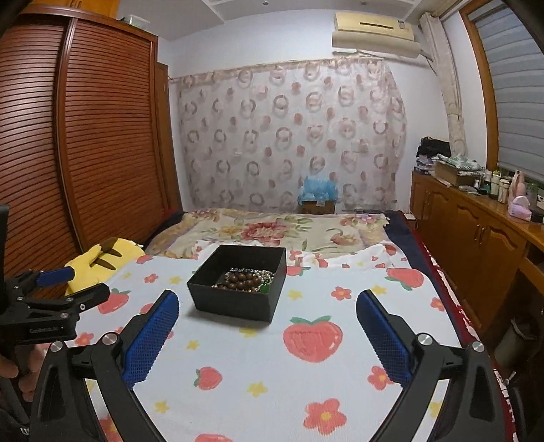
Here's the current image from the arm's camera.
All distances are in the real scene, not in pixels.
(1) What is the distance between point (119, 255) and point (360, 333), measured point to point? Roughly is fine.
Solution: Around 802 millimetres, point to point.
(2) What's the z-distance of point (119, 255) from the camera? Roughly is fine.
Solution: About 665 millimetres.
(3) Less than 3000 millimetres between the lens and point (321, 62)?
Solution: yes
(4) Range to point (358, 208)? Roughly is fine.
Solution: It's roughly 2105 millimetres from the lens.
(5) is point (360, 333) more distant from the lens than point (121, 107)
Solution: no
(6) How far from point (358, 208) is point (222, 137)? Roughly is fine.
Solution: Around 1565 millimetres.
